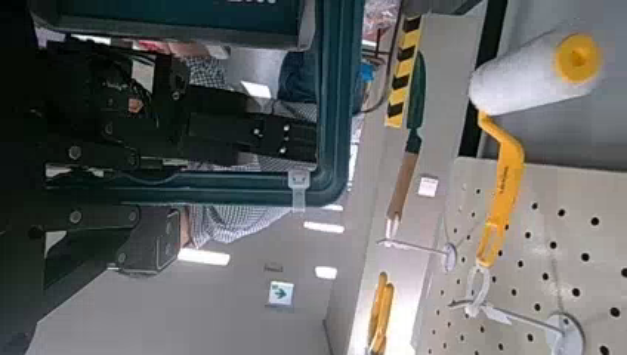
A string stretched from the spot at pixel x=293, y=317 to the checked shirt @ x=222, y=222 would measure 275.9 centimetres.
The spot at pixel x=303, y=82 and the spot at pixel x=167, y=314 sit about 311.3 centimetres from each other.
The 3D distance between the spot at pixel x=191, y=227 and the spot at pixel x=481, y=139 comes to 78.7 centimetres.
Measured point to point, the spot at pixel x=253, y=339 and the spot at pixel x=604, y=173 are 336.1 centimetres apart.
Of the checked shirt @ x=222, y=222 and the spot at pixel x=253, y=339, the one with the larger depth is the spot at pixel x=253, y=339.
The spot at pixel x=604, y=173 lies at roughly 24.6 centimetres from the camera.
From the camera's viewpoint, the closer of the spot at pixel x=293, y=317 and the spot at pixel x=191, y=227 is the spot at pixel x=191, y=227.
